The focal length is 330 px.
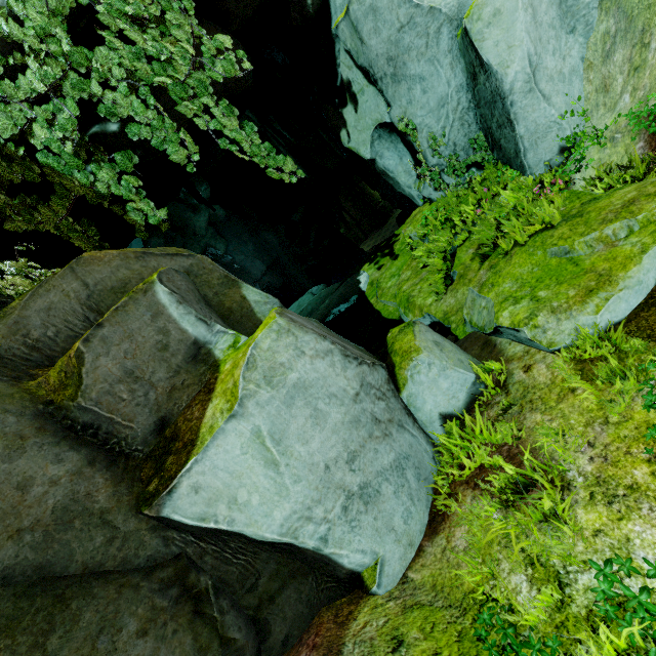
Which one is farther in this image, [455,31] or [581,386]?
[455,31]

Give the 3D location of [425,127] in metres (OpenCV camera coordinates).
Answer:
(2.03, -4.16, 6.81)

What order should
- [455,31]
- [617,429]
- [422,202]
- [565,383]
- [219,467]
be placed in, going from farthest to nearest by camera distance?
1. [422,202]
2. [455,31]
3. [565,383]
4. [617,429]
5. [219,467]

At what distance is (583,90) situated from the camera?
5402 mm

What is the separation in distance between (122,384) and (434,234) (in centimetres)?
685

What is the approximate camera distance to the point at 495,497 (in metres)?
2.91

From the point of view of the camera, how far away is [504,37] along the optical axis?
488cm

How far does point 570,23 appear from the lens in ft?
16.6

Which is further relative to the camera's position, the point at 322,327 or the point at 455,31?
the point at 455,31

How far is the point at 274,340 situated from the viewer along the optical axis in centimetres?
284

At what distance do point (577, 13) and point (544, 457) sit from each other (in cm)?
651

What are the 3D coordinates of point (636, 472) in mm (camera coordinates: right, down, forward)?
(2256, 1055, 2402)

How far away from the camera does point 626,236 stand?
3465 millimetres

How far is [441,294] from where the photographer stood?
6.36m

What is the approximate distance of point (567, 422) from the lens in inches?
105

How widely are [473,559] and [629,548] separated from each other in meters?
1.06

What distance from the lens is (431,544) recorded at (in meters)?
2.98

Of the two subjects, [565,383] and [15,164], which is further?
[15,164]

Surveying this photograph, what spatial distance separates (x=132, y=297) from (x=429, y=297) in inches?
217

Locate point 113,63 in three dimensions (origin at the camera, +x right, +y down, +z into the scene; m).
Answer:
(-2.56, -3.16, 3.91)

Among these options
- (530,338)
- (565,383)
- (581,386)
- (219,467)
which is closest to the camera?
(219,467)

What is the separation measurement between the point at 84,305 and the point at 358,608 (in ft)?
12.9

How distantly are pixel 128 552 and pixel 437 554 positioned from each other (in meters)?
2.49
